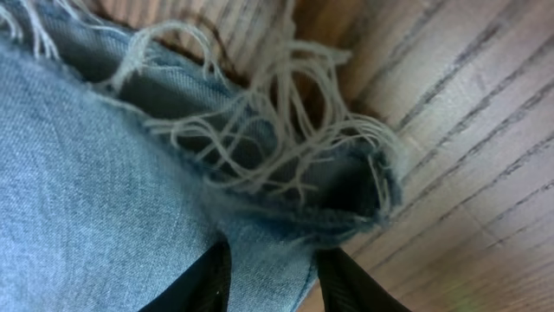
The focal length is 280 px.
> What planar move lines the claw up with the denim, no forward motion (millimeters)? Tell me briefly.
Correction is 53 mm to the left and 15 mm up.
